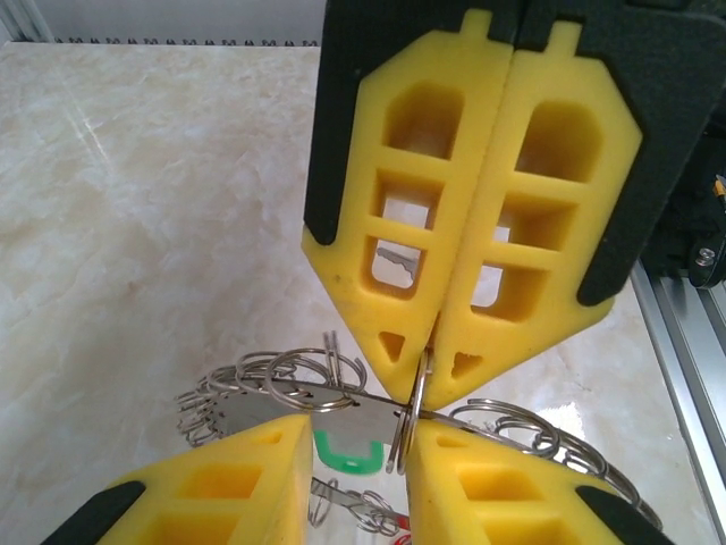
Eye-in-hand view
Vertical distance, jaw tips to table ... 6.3 in
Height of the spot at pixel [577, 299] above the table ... 7.7 in
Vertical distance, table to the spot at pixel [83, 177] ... 0.0 in
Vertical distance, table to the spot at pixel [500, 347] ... 7.3 in
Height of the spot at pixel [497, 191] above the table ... 8.2 in
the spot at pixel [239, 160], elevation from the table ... 0.0 in
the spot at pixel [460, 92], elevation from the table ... 8.7 in
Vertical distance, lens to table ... 10.1 in
